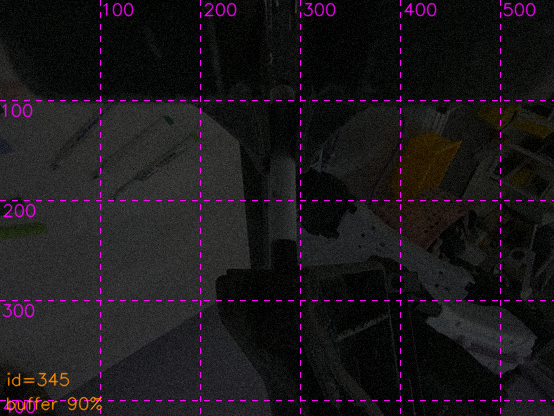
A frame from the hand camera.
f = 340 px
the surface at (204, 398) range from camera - 0.620 meters
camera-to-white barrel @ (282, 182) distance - 0.118 meters
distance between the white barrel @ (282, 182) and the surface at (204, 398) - 0.633 meters
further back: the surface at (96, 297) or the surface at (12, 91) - the surface at (96, 297)
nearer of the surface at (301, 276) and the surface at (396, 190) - the surface at (301, 276)
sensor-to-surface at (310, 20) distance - 0.071 meters
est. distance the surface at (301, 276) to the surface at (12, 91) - 0.332 meters
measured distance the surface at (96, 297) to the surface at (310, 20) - 0.535 meters
